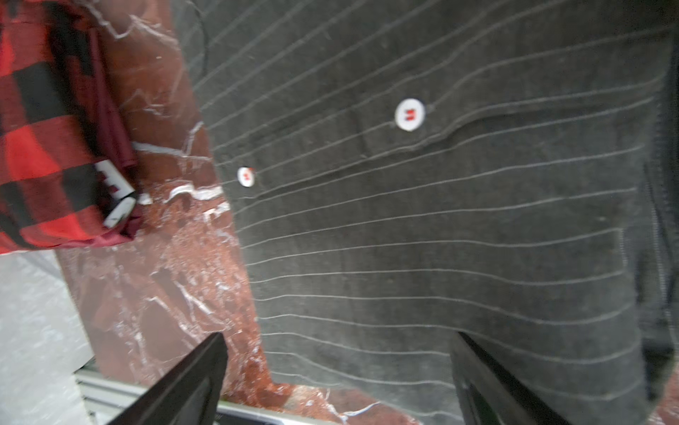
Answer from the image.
<question>Would a person facing the camera need to reach to their left to get the cloth at (57, 133)? Return JSON.</question>
<answer>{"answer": "no"}</answer>
<question>If an object sitting exactly at the photo's centre swapped places with the cloth at (57, 133), which way would that object move, right or left? Return JSON.</question>
<answer>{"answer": "left"}</answer>
